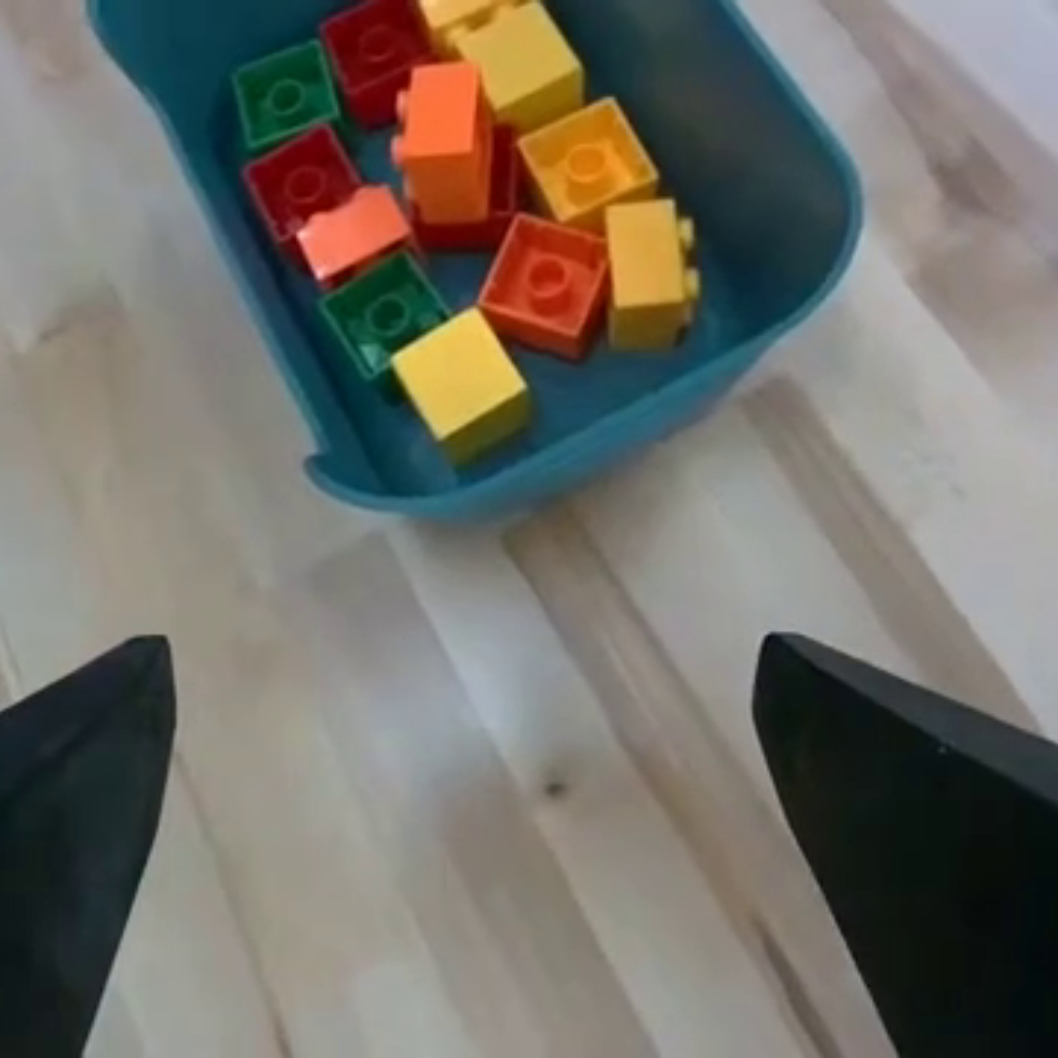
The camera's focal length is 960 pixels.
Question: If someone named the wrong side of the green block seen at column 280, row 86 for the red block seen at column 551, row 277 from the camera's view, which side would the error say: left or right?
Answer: Left.

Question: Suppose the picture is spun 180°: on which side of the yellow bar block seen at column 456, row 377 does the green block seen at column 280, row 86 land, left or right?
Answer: Right.

